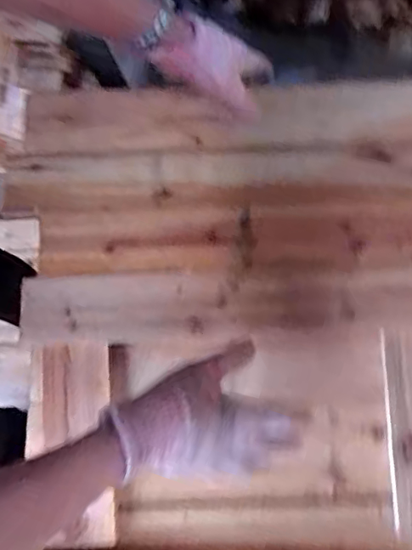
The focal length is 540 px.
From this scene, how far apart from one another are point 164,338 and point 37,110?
11.76 inches

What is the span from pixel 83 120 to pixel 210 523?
18.58 inches

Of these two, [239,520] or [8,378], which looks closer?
[239,520]

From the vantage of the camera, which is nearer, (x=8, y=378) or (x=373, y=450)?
(x=373, y=450)

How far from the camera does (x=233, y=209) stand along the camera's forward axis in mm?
608

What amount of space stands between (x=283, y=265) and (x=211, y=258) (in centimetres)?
8.0

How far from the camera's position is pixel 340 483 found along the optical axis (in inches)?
24.20

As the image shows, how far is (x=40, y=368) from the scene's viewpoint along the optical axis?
0.64 m

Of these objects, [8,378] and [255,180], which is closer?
[255,180]

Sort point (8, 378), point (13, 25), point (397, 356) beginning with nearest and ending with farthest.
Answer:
point (397, 356)
point (13, 25)
point (8, 378)

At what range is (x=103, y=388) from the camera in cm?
61.3

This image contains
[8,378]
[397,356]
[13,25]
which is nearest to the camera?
[397,356]

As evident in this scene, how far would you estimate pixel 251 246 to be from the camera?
605 mm

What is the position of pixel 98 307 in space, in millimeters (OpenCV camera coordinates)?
(-115, 33, 609)

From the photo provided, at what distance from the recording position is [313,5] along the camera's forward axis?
1390 mm

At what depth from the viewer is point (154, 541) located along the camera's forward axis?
0.61m

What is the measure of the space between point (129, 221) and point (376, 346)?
310 millimetres

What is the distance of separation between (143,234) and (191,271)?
0.07m

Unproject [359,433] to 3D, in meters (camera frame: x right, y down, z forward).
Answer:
(0.172, 0.174, 0.603)

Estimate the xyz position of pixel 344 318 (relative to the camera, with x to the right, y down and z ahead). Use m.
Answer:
(0.154, 0.047, 0.593)

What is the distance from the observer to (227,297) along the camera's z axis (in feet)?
1.96

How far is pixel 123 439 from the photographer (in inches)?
17.63

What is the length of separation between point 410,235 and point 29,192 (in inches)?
16.92
